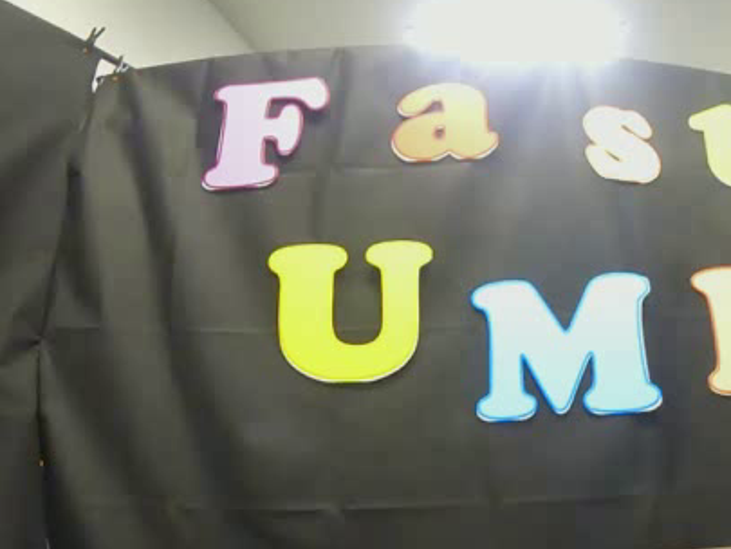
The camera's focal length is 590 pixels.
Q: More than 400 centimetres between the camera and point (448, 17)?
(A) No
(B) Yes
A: A
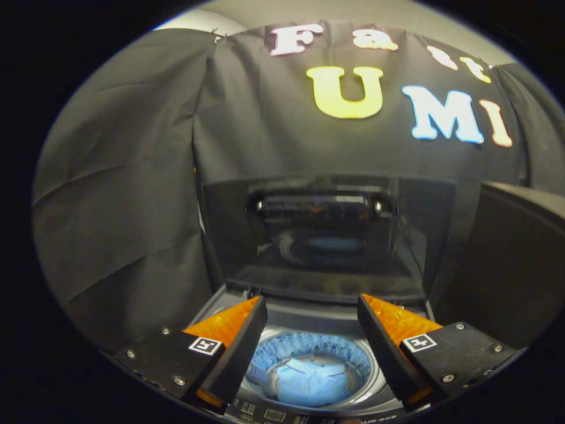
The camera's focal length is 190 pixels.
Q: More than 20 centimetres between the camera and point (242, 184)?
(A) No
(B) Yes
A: B
